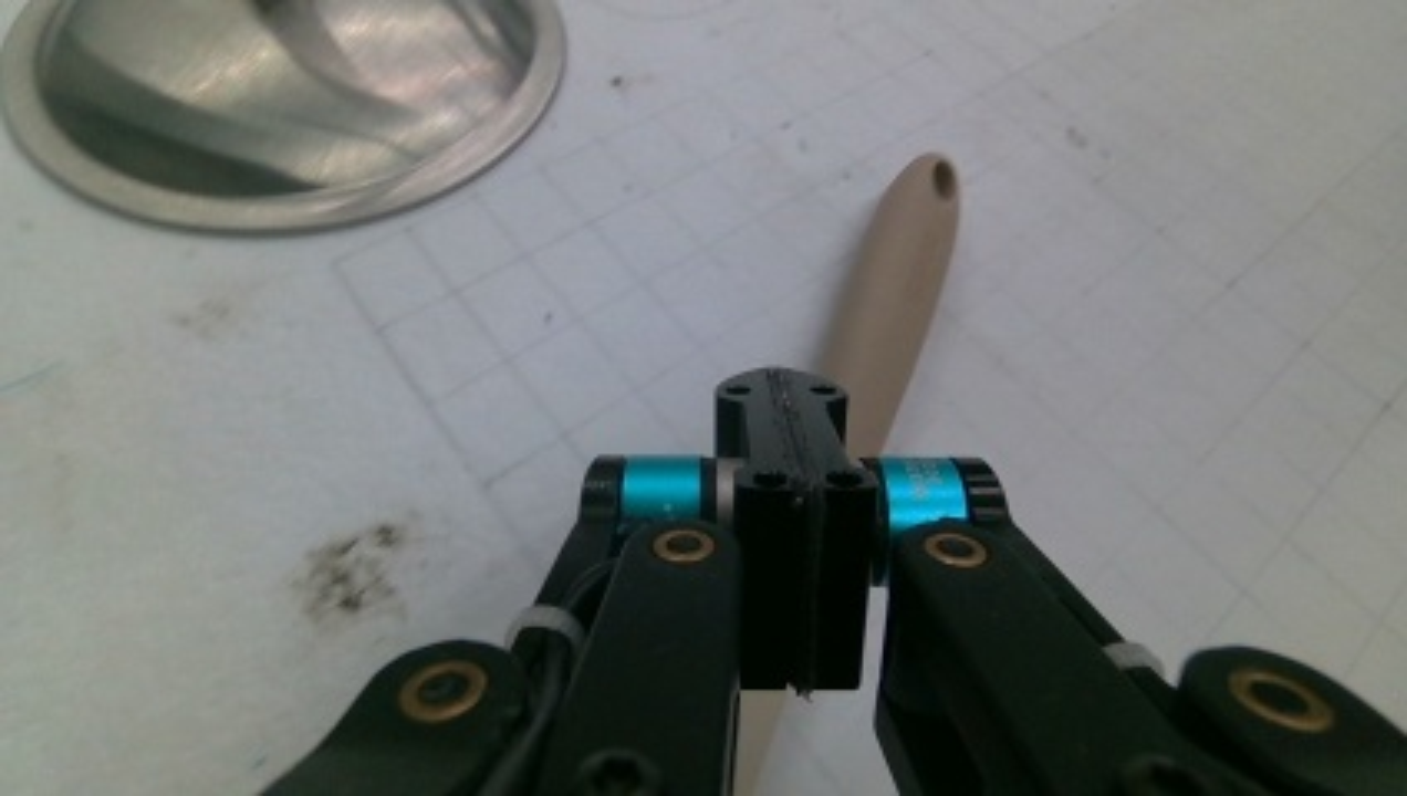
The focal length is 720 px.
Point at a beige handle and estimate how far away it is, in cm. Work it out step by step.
Location: (887, 306)
Edge pixels: (848, 288), (929, 317)
Size in the image = sqrt((929 - 848)**2 + (317 - 288)**2) = 86 px
Real size ~ 2.1 cm
Depth = focal length * real size / size in the image = 720 * 2.1 / 86 = 17.6 cm
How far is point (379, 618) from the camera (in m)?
0.135
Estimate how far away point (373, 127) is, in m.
0.191
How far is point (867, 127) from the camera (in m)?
0.219
